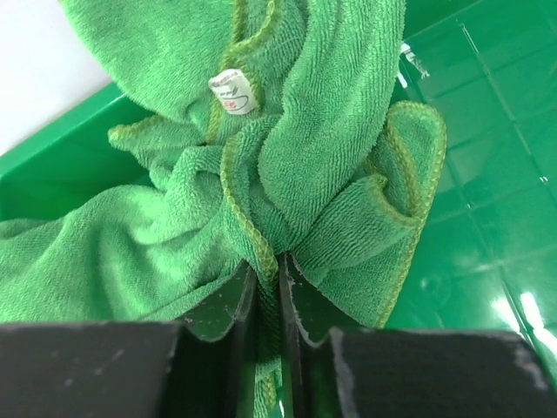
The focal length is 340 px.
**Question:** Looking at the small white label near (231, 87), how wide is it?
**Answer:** 1.2 cm

